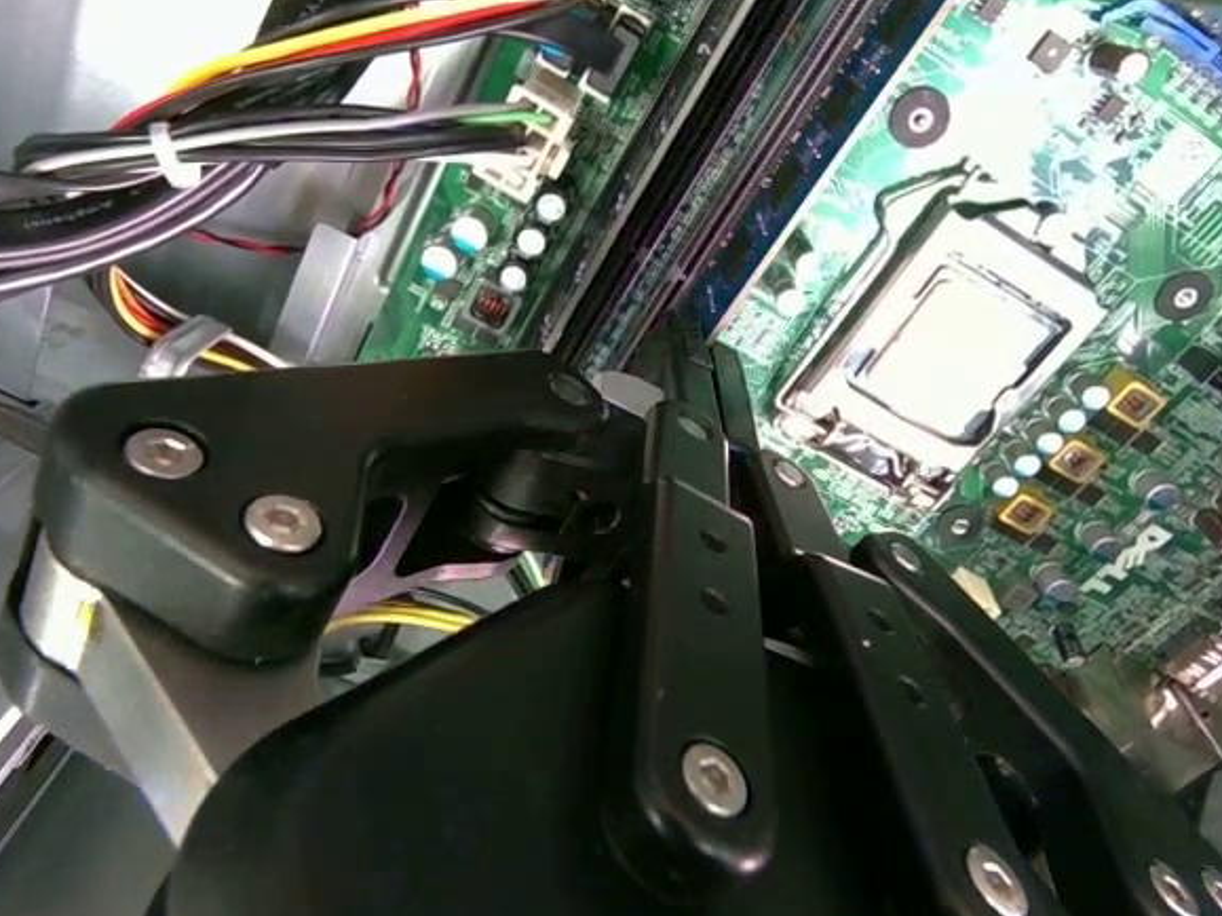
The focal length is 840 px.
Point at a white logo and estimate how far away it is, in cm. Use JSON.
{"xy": [1155, 537], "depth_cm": 22.0}
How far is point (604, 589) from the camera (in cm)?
9.1
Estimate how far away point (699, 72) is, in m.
0.156
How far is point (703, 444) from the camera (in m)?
0.124
